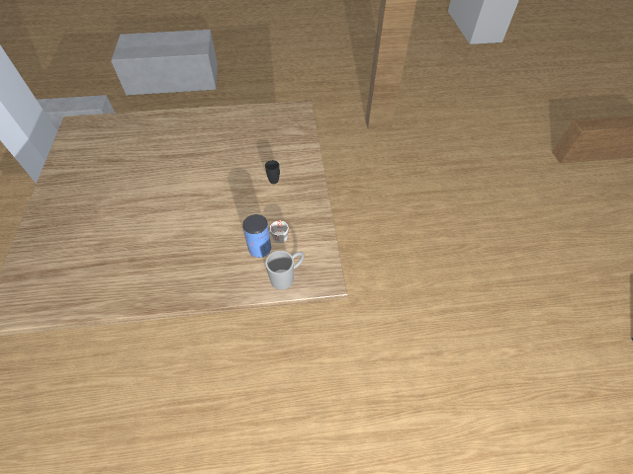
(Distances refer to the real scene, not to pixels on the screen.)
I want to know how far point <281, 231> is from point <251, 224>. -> About 15.1 cm
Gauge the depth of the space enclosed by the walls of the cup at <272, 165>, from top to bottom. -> About 6.7 cm
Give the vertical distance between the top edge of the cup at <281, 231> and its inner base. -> About 4.2 cm
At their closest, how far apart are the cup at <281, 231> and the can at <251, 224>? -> About 1.1 cm
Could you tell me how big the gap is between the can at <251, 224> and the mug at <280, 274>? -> About 5.5 cm
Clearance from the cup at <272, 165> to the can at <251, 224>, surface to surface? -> About 21.8 cm
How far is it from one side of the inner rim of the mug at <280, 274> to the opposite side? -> About 6.4 cm
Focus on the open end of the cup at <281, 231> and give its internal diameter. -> About 4.9 cm
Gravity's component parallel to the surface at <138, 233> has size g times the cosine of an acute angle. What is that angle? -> About 90 degrees
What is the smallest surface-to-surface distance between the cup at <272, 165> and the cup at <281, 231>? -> About 18.4 cm
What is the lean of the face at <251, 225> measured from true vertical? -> About 89 degrees
